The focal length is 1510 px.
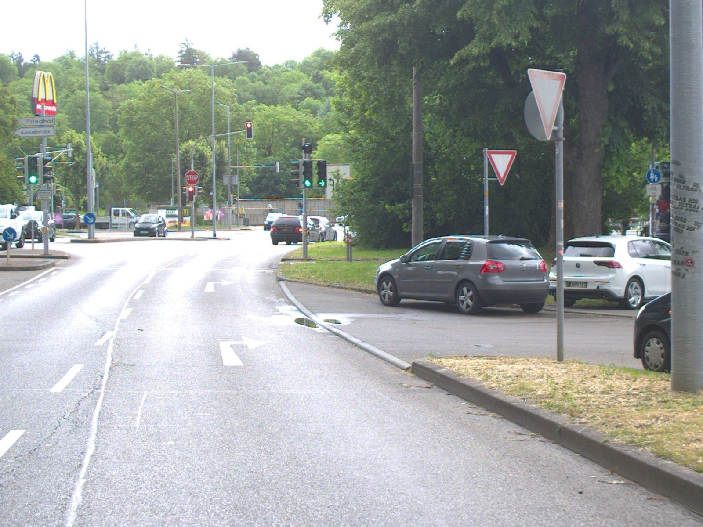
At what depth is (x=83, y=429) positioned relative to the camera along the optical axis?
1229 centimetres

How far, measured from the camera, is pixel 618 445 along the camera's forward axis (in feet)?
34.1

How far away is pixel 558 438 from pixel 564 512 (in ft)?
9.08

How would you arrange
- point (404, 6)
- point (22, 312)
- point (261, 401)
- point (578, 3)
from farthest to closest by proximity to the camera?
point (404, 6), point (578, 3), point (22, 312), point (261, 401)

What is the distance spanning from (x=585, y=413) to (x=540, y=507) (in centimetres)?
344

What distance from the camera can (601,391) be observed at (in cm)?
1385

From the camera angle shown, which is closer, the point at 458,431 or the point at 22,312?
the point at 458,431

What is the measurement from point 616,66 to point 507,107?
9.23ft

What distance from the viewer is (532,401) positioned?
43.5 feet

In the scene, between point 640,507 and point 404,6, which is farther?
point 404,6

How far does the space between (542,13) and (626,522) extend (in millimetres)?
25897

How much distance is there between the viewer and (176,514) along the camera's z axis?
28.4 feet

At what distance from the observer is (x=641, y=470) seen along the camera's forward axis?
9.62 meters

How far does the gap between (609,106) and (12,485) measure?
28945mm

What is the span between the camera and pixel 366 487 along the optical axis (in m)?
9.68

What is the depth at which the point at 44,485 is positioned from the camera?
9.42m

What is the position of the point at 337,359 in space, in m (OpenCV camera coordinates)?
(-0.18, 1.23, 19.38)

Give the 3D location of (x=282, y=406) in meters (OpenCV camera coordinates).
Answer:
(-0.65, 1.33, 14.19)

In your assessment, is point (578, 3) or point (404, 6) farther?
point (404, 6)

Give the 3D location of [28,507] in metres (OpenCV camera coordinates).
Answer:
(-1.88, 1.41, 8.75)

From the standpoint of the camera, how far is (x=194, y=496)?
30.5 feet

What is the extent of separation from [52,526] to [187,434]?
3.97 m

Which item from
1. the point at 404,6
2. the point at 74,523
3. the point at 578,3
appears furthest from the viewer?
the point at 404,6
